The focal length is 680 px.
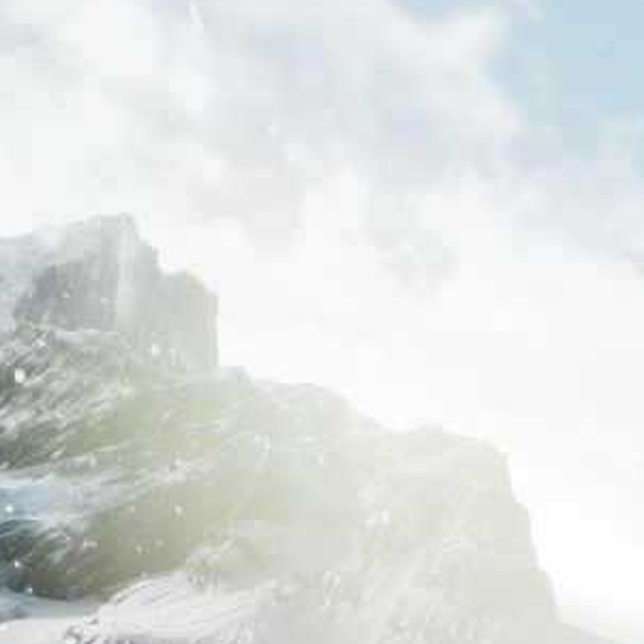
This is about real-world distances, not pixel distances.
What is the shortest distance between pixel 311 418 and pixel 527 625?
811cm

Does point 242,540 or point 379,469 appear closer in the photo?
point 242,540

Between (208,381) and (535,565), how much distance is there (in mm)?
9110

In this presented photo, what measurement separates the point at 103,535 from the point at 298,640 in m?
3.93

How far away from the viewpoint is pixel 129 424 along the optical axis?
1645 centimetres

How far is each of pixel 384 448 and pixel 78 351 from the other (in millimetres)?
9660

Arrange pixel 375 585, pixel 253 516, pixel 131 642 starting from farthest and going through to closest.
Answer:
pixel 253 516, pixel 375 585, pixel 131 642

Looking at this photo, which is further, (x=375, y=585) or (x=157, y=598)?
(x=375, y=585)

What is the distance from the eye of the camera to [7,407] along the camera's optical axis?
66.2 feet

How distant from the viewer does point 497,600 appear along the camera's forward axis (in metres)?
12.1

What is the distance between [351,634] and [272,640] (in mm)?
1667

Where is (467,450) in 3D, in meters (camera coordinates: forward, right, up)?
(15.46, 3.43, -3.04)

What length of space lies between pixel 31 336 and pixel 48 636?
1398 cm

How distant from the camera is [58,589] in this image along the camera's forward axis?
11.6 metres

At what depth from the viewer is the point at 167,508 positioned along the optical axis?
1320cm

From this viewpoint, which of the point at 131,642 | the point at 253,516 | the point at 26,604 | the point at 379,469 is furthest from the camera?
the point at 379,469

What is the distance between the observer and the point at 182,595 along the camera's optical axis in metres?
11.6

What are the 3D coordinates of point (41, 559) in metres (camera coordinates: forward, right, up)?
(11.83, -4.46, -3.98)

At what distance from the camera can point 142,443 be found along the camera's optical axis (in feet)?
52.2

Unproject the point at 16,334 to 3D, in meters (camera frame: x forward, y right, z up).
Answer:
(22.53, -8.65, -0.68)

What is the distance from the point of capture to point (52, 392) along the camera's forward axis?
20511mm

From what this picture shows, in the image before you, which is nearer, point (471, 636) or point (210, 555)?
point (471, 636)

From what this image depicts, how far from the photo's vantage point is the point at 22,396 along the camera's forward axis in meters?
20.5
